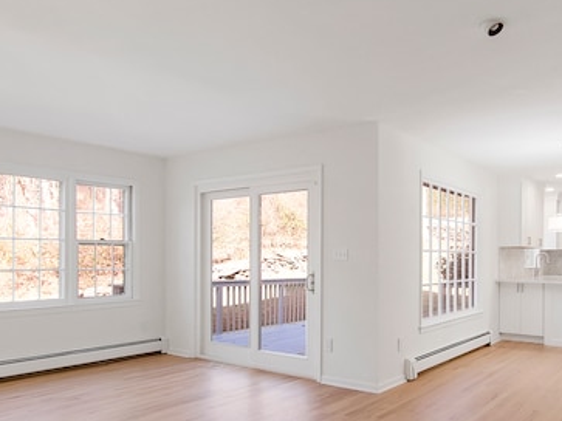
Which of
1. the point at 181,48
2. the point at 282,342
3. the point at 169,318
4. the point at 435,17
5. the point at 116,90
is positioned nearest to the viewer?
the point at 435,17

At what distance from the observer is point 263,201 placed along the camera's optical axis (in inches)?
223

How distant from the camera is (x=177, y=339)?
642cm

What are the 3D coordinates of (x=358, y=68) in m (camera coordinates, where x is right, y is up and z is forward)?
(0.52, 0.93, 3.45)

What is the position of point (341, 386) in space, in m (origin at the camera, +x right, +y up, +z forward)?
(0.57, -1.66, 4.65)

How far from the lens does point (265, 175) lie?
5.55 metres

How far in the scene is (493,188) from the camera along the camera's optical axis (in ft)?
23.4

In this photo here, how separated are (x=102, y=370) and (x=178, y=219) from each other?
200cm

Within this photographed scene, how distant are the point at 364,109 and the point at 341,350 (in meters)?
2.22

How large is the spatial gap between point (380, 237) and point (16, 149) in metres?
3.75

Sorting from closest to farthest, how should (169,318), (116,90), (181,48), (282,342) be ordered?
(181,48), (116,90), (282,342), (169,318)

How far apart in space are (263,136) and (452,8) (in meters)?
3.05

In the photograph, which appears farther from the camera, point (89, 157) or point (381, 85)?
point (89, 157)

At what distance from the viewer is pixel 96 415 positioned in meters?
3.92

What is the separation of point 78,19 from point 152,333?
439cm

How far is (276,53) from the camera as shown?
326cm

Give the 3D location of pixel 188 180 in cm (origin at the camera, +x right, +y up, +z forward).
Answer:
(-112, 35, 644)

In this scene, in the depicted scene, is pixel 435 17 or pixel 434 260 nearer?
pixel 435 17

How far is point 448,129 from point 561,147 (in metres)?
1.55

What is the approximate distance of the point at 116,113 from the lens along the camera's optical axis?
4.75 metres

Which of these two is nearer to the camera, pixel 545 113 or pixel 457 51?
pixel 457 51

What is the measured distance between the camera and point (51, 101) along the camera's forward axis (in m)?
4.41

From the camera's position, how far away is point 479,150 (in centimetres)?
580
